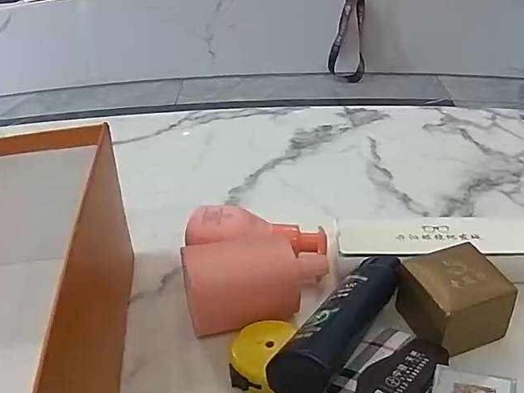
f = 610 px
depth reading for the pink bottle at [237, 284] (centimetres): 38.1
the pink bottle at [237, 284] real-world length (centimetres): 9.1
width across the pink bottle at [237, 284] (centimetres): 5.3
